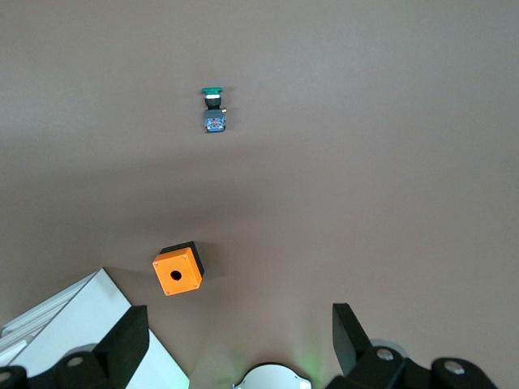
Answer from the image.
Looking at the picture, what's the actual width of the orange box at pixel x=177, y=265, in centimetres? 8.9 centimetres.
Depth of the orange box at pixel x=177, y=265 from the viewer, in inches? 24.1 inches.
